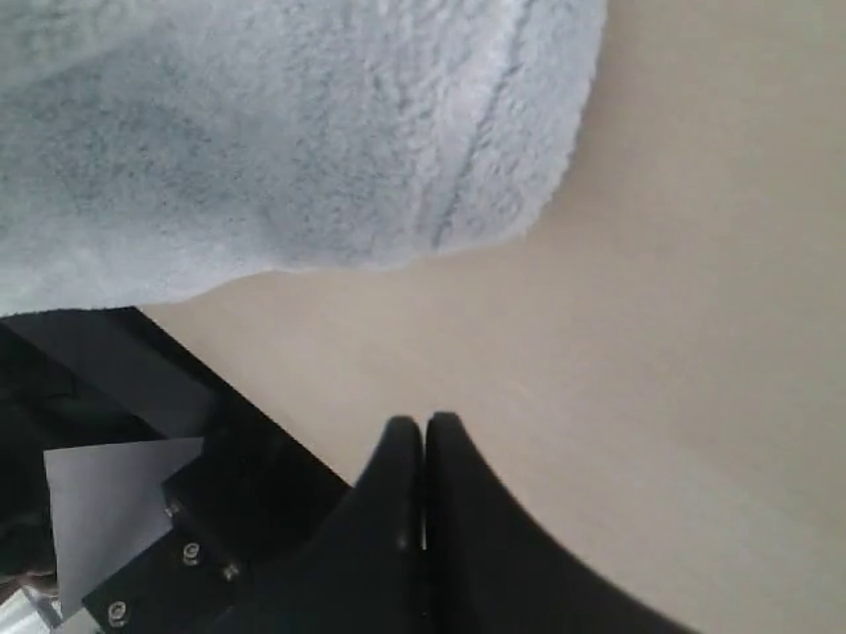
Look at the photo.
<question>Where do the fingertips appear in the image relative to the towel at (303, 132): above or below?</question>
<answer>below</answer>
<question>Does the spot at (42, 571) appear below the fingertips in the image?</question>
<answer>yes</answer>
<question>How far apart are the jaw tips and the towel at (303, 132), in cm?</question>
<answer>6.8</answer>
